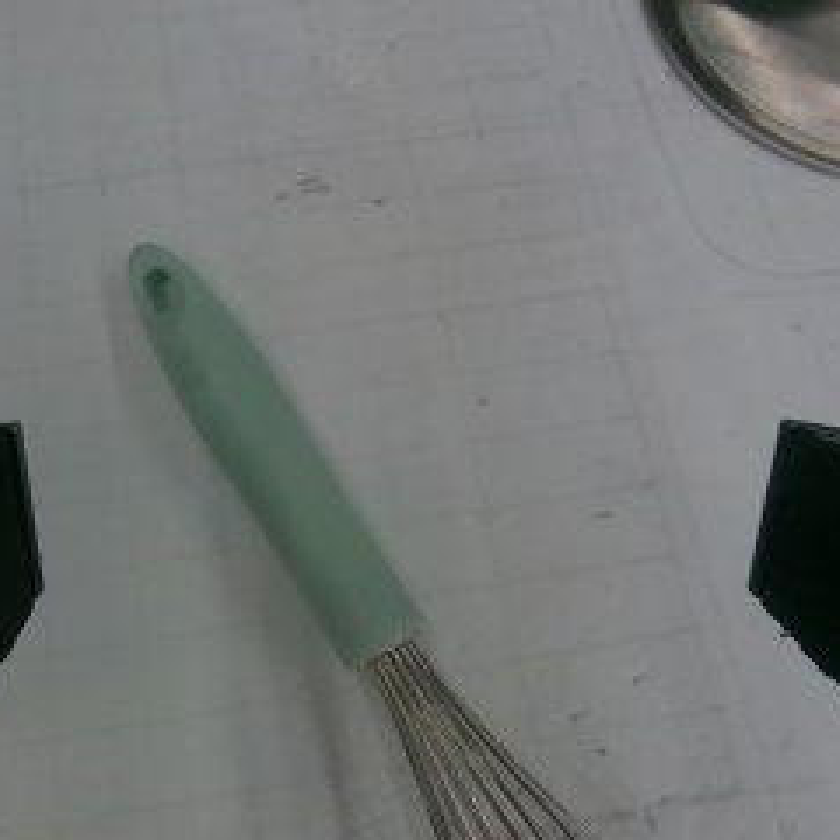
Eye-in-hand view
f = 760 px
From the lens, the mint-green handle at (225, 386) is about 0.189 meters away.
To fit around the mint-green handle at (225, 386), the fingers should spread 0.022 meters.
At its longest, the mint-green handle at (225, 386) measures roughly 0.121 meters.
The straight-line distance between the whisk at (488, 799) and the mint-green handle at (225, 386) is 0.120 meters.
